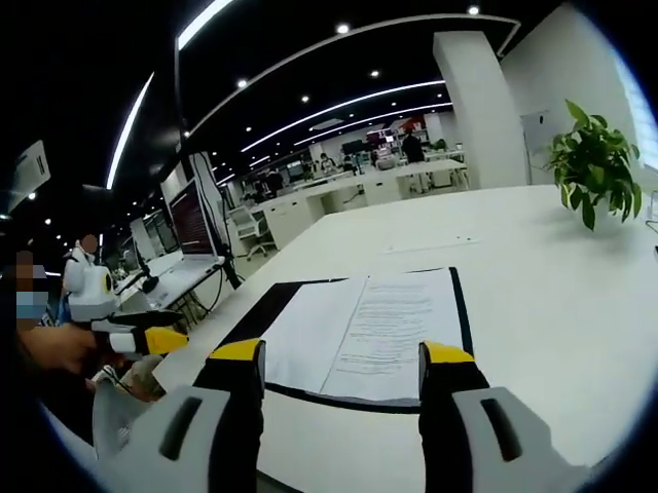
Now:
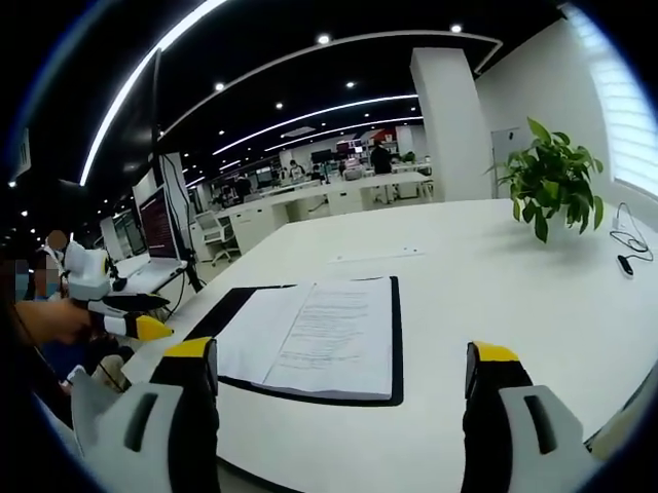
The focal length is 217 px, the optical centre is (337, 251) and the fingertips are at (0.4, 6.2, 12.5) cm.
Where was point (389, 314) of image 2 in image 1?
[454, 309]
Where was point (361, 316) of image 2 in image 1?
[425, 312]
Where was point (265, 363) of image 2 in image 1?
[322, 367]
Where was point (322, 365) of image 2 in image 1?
[389, 369]
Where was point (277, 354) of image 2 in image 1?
[334, 358]
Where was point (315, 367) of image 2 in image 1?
[381, 371]
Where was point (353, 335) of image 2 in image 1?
[419, 333]
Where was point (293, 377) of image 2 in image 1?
[356, 384]
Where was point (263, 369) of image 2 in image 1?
[320, 375]
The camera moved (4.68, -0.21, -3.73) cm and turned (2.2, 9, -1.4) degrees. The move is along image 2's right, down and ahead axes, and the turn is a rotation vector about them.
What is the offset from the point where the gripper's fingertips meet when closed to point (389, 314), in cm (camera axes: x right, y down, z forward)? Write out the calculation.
Match in image 1: (454, 309)
Lens distortion: too large to triangulate
Estimated depth ≈ 36.8 cm
Right of the camera ≈ 9.1 cm
Down from the camera ≈ 11.2 cm
Offset = (right, down, depth) − fingertips = (9.1, 11.2, 36.8) − (0.4, 6.2, 12.5) = (8.7, 5.0, 24.3) cm
Between the fingers? no
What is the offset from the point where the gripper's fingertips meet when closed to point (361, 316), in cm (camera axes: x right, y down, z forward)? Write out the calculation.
Match in image 1: (425, 312)
Lens distortion: too large to triangulate
Estimated depth ≈ 37.8 cm
Right of the camera ≈ 4.3 cm
Down from the camera ≈ 11.7 cm
Offset = (right, down, depth) − fingertips = (4.3, 11.7, 37.8) − (0.4, 6.2, 12.5) = (3.9, 5.5, 25.3) cm
Between the fingers? no
